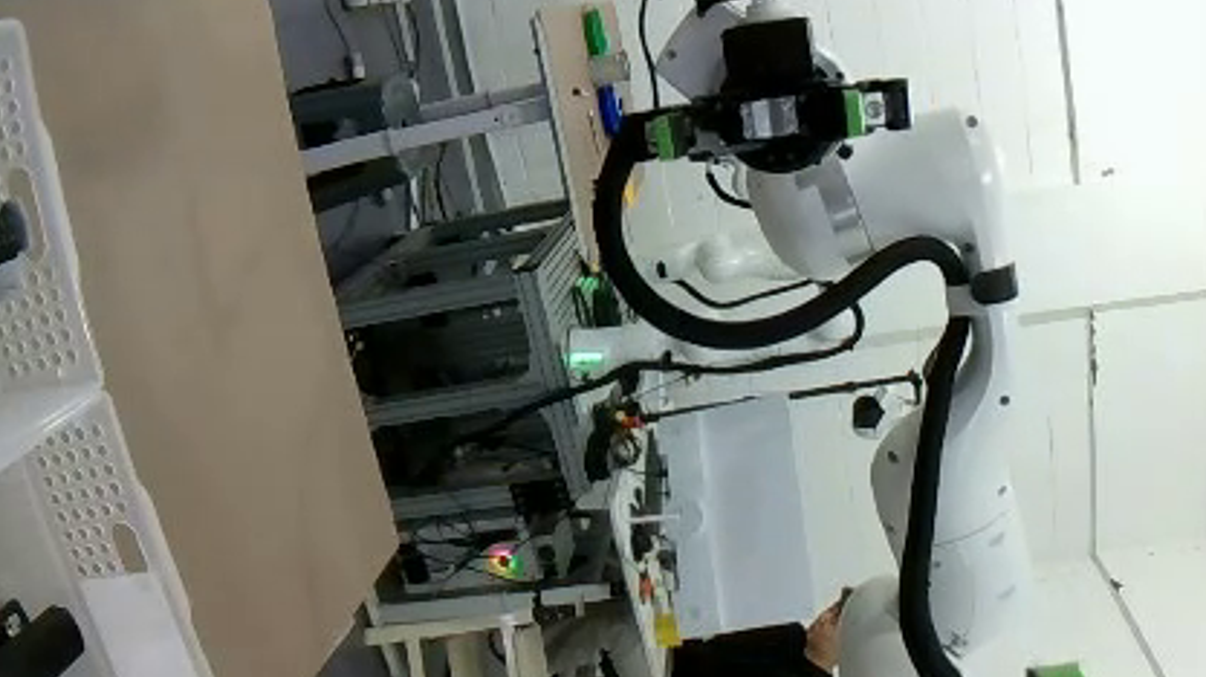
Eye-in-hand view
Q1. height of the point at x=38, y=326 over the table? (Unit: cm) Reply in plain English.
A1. Relative to the table, the height of the point at x=38, y=326 is 4.1 centimetres.

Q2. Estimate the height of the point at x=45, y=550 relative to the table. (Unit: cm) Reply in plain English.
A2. Relative to the table, the height of the point at x=45, y=550 is 0.0 centimetres.

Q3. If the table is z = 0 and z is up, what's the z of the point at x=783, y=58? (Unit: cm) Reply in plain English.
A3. Relative to the table, the height of the point at x=783, y=58 is 46.5 centimetres.

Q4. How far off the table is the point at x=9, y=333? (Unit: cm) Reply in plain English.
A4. Relative to the table, the height of the point at x=9, y=333 is 1.9 centimetres.

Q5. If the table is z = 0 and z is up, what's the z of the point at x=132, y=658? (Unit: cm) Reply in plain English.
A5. Measured up from the table, the point at x=132, y=658 is at 2.2 centimetres.

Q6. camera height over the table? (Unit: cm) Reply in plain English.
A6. The camera is 45.4 centimetres above the table.

